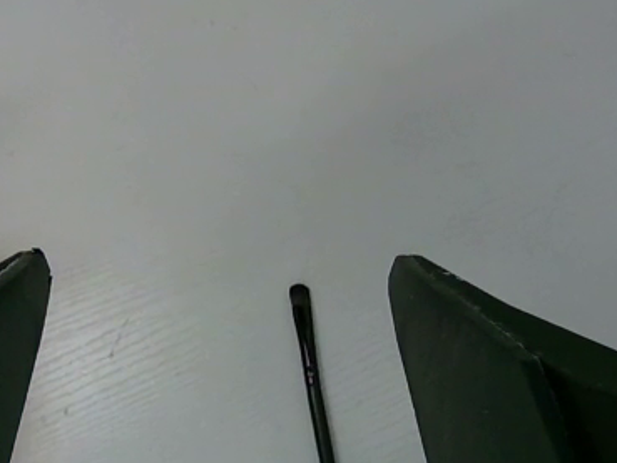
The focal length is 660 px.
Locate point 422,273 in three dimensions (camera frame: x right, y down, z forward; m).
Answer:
(0.021, 0.008, 0.132)

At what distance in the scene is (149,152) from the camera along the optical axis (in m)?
0.376

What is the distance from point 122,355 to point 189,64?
18.0 centimetres

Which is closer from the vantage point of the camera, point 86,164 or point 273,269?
point 273,269

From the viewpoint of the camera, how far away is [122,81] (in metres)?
0.394

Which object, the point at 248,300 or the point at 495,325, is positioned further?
the point at 248,300

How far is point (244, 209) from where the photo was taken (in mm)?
362

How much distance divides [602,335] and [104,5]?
0.346 metres

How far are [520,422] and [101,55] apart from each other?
375mm

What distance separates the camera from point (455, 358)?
0.113 metres

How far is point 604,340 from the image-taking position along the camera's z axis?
336 mm

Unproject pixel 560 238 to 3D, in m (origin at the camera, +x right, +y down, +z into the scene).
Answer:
(0.126, 0.002, 0.354)

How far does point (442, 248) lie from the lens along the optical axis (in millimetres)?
353

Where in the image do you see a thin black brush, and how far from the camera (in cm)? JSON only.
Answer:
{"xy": [318, 428], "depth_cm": 32.0}

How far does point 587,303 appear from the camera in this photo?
0.342 m

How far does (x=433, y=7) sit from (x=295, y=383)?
23.9cm

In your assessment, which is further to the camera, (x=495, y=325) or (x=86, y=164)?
(x=86, y=164)

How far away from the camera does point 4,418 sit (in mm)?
119
